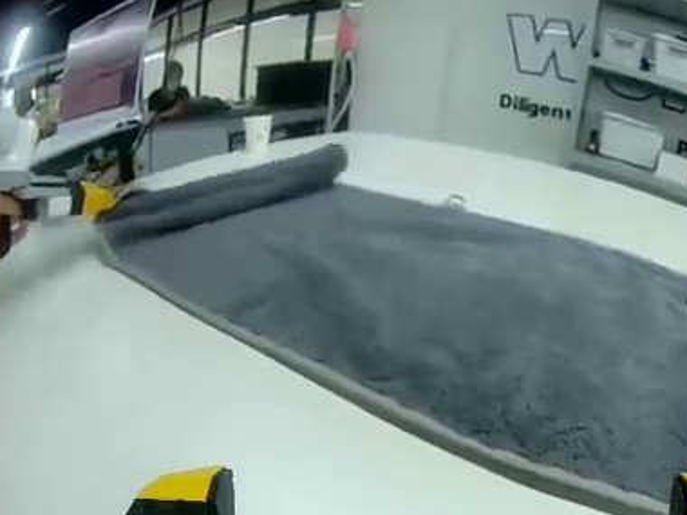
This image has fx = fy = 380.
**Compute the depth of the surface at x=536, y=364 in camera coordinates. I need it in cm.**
19.8 cm

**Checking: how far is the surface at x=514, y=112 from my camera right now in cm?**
238.5 cm

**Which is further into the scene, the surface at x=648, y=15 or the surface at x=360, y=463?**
the surface at x=648, y=15

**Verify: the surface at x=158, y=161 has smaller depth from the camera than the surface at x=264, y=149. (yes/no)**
no

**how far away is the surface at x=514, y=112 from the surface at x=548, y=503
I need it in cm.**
275.9 cm

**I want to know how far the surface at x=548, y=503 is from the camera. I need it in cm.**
12.3 cm

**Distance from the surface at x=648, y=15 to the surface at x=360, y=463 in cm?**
290.2 cm

